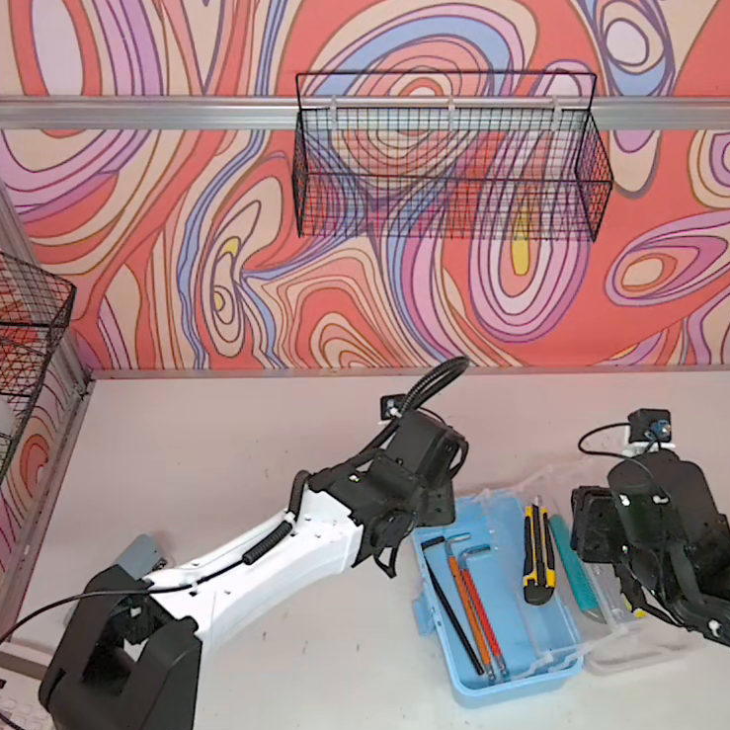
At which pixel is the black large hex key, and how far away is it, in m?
(428, 545), 1.014 m
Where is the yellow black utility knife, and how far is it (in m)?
(539, 583), 0.881 m
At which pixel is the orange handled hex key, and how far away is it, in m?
(493, 656), 0.910 m
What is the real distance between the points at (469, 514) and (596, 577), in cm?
19.7
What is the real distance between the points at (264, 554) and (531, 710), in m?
0.485
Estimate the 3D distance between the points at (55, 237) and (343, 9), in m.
0.535
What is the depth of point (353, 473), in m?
0.645
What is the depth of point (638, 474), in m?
0.565
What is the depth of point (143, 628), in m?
0.511
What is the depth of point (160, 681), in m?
0.450
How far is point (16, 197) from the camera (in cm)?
101.7
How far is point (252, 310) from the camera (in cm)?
118.4
